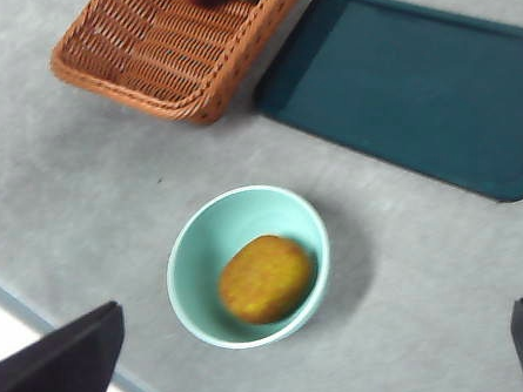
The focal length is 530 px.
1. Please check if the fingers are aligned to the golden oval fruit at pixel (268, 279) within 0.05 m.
Nope.
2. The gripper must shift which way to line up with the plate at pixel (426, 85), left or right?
Right.
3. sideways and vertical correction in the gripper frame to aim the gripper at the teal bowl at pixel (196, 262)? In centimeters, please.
Left: 9.3 cm, down: 12.8 cm.
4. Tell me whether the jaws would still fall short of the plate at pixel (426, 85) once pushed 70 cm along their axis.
Nope.
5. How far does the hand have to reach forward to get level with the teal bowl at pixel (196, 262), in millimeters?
~257 mm.
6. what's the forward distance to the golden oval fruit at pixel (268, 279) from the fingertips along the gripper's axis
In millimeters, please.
~224 mm.
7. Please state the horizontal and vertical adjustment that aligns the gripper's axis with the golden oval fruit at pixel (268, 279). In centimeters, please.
Left: 3.5 cm, down: 12.4 cm.
